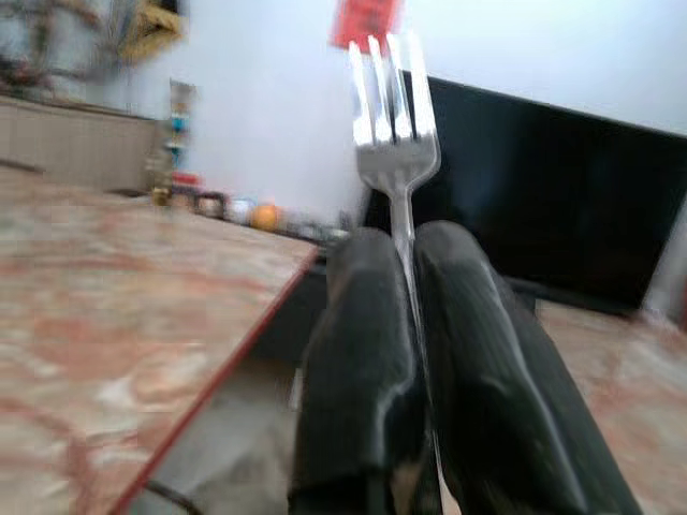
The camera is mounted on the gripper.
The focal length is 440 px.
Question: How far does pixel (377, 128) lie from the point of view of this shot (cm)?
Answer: 12.4

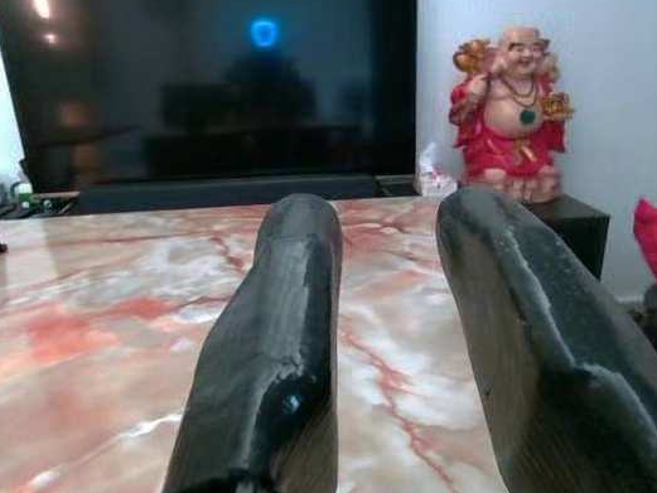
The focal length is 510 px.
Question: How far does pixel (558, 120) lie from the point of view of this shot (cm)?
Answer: 123.7

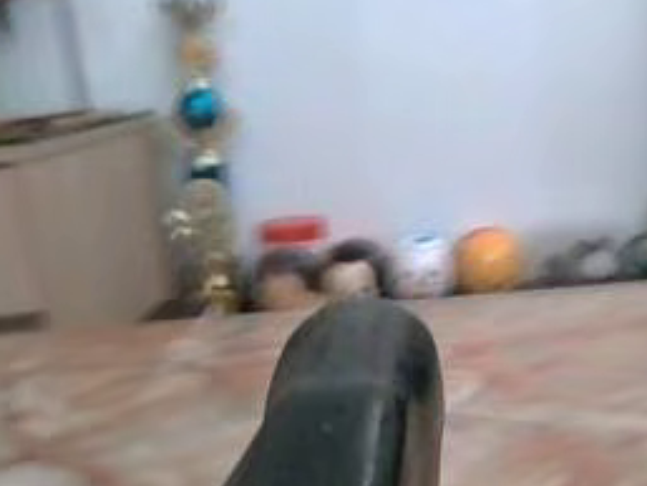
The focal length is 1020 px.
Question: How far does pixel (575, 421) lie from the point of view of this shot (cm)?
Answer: 56.4

